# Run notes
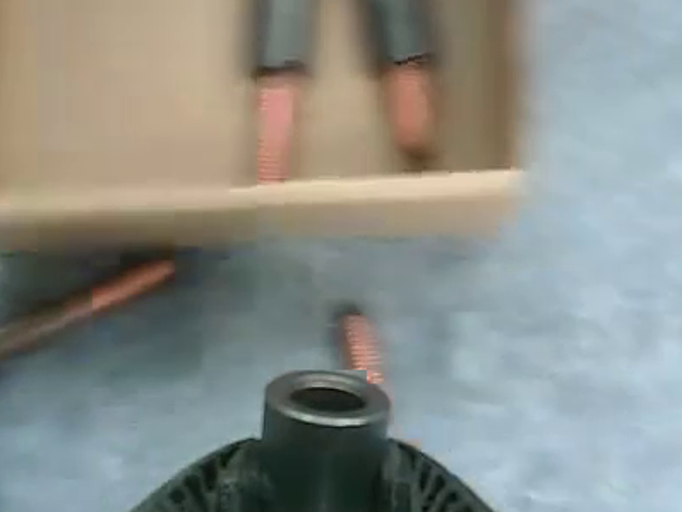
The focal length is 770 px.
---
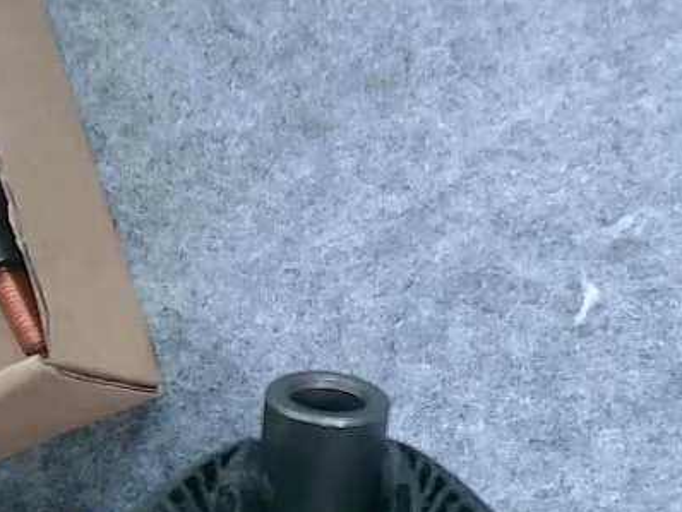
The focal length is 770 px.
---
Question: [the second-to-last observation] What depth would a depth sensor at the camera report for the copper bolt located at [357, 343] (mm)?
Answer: 206

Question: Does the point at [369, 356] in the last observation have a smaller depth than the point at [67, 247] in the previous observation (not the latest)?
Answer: yes

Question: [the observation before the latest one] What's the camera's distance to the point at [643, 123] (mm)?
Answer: 210

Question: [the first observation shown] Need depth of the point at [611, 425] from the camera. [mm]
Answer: 200

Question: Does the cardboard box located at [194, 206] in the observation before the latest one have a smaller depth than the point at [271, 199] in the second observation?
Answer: yes

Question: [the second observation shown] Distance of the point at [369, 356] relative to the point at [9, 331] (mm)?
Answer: 99

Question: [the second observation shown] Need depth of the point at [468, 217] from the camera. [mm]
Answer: 192

